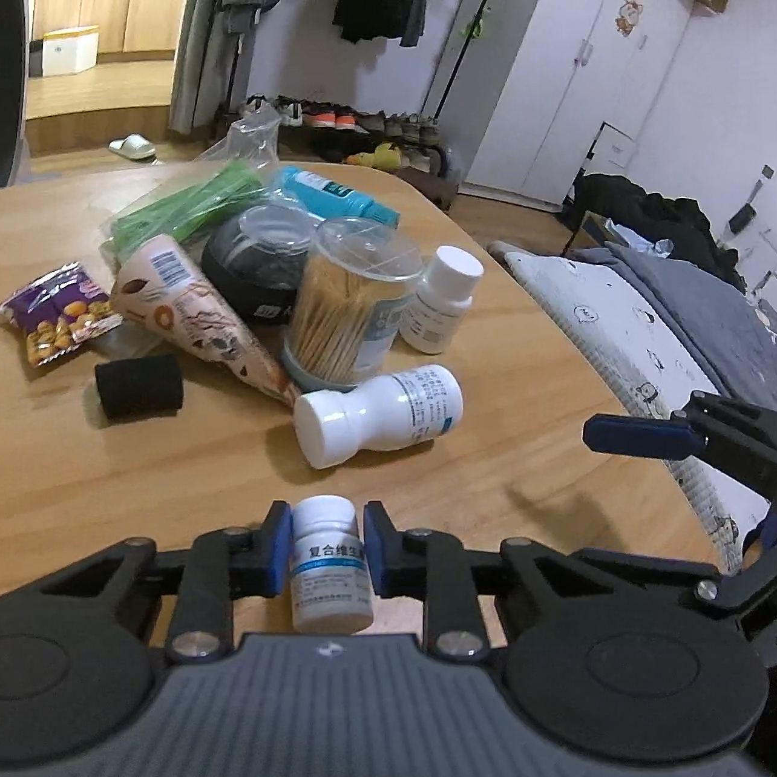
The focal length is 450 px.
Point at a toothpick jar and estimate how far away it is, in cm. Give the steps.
Pixel: (352, 306)
Opposite edges: (299, 289), (399, 325)
Size in the image = sqrt((399 - 299)**2 + (325 - 289)**2) = 106 px
Real size ~ 4.4 cm
Depth = focal length * real size / size in the image = 450 * 4.4 / 106 = 18.7 cm
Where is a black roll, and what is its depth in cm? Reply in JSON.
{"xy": [140, 388], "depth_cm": 18.4}
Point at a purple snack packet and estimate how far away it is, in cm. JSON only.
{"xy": [55, 312], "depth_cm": 19.6}
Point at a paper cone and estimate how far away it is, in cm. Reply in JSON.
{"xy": [195, 315], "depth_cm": 19.4}
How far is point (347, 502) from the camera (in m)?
0.15
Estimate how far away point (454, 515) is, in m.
0.20
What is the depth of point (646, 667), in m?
0.04
